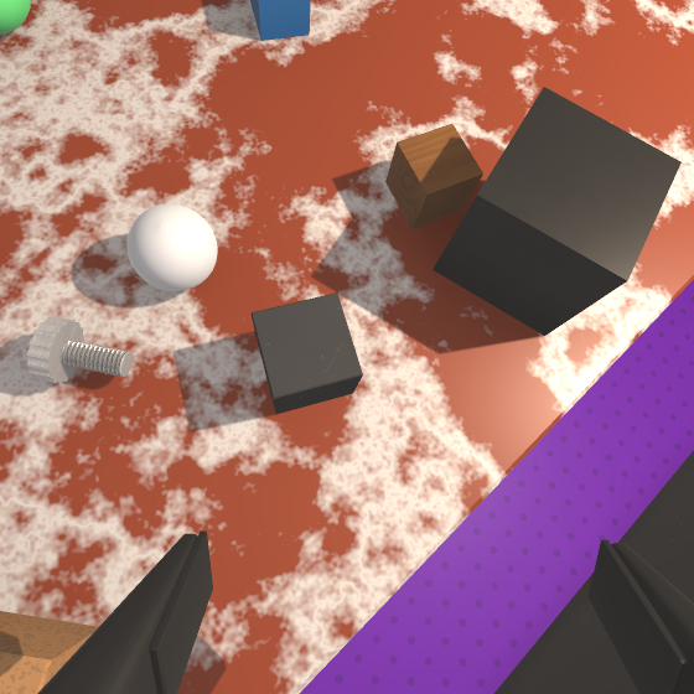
> What's the camera depth reading for the ball at (172,247)? (Unit: centimetres) Round it.
18
> The block at (559,216) — depth? (Unit: centimetres) Round it.
17
> the depth at the point at (105,56)? (Unit: centimetres) Round it.
24
> Please tell me the depth of the point at (505,414) as seen from the camera. (Unit: centimetres) Round it.
21
> Estimate the camera's range to the bolt at (67,352). (Unit: centimetres) Round it.
18
> 8cm: is the cube at (306,352) farther than that from the camera? Reply YES or NO.
YES
> Work out which of the point at (321,24) and the point at (503,326) is closer to the camera.
point at (503,326)
